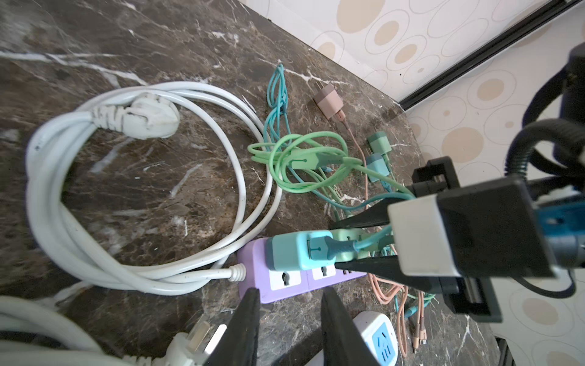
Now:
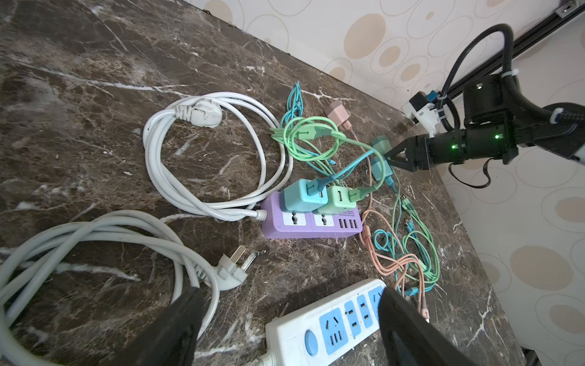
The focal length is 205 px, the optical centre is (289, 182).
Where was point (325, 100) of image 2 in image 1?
[315, 83]
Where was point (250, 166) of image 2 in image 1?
[218, 179]
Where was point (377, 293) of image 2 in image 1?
[381, 334]
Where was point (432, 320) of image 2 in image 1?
[428, 339]
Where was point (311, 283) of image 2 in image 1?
[304, 334]
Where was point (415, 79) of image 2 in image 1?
[409, 62]
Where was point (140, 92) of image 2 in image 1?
[19, 64]
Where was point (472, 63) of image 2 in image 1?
[469, 47]
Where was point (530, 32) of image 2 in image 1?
[534, 15]
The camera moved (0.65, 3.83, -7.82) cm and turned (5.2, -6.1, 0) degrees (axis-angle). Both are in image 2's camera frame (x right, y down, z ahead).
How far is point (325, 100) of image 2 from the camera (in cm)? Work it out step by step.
Match in image 1: (315, 83)
Lens distortion: small, but non-square pixels can throw off triangulation
Depth ≈ 48.0 cm
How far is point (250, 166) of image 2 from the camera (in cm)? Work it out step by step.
Match in image 1: (218, 179)
Lens distortion: small
Corrected for the turn = (218, 179) rotated by (-5.2, 6.1, 0) degrees = (242, 197)
Shift in y = 197 - 166 = 31 px
Pixels from centre = 197 - 182 = 15 px
Depth = (focal length · move down - pixels from centre · move ahead) / shift = (205 · 3.83 - 15 · (-7.82)) / 31 = (785.15 - (-117.3)) / 31 = 902.45 / 31 = 29.1 cm
